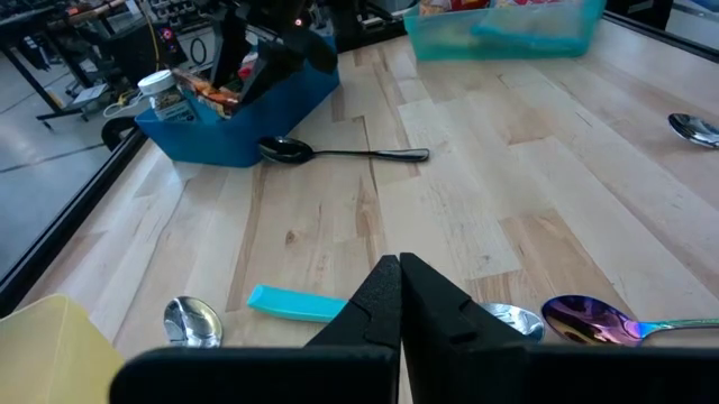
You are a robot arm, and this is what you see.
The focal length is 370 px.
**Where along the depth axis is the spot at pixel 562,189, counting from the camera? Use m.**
About 0.288 metres.

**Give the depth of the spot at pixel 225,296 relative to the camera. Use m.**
About 0.286 metres.

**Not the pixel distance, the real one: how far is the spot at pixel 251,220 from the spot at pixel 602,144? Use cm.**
About 33.3 centimetres.

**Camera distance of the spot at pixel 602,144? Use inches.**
About 12.6 inches.

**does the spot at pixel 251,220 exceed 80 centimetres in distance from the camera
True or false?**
False.

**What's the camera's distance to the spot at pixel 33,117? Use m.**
About 3.625 metres.

